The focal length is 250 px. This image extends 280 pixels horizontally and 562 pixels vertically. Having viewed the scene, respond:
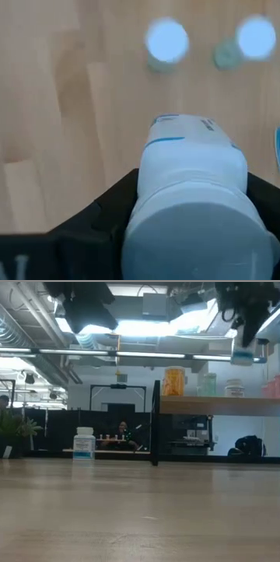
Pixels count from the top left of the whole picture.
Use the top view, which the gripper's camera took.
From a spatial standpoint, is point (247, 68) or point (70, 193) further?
point (70, 193)

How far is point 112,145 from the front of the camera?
37.5 cm

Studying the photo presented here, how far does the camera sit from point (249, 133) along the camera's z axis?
22.5 cm

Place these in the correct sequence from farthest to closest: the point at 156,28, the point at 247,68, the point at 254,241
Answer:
the point at 247,68 > the point at 156,28 > the point at 254,241

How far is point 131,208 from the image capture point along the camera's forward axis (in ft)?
0.26

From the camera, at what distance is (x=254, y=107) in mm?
223

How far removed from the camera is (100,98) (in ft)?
1.21

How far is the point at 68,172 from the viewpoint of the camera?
38.0 centimetres

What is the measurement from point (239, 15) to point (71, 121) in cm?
25.6

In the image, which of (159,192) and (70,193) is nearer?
(159,192)

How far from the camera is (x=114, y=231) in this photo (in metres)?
0.06

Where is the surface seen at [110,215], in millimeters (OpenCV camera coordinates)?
(-8, 20, 68)

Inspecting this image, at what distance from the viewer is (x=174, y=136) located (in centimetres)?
9.0

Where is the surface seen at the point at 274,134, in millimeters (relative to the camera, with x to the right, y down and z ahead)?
(125, -5, 224)

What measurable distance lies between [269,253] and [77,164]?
0.34m

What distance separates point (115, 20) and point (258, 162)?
179mm
